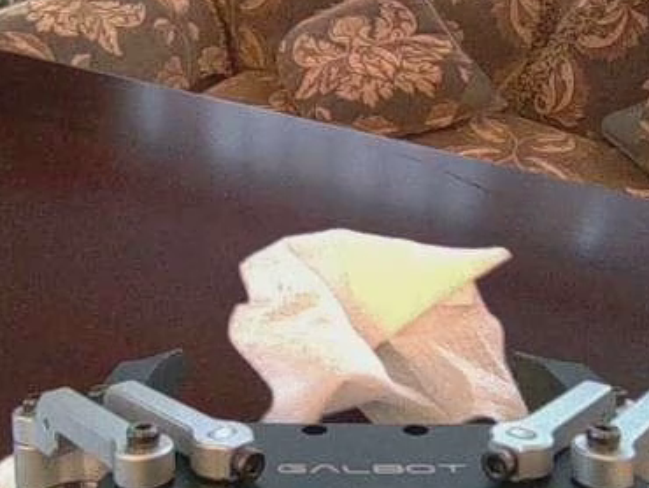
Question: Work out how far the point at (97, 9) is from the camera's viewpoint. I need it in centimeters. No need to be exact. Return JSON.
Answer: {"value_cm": 123}

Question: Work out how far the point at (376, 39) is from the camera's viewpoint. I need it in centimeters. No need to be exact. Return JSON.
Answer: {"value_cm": 124}

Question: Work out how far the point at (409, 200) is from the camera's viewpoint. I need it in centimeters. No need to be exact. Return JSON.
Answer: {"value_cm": 36}

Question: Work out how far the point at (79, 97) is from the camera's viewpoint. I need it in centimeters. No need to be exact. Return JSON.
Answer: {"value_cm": 44}

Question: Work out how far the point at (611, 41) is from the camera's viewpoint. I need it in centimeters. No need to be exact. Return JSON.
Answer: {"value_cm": 120}

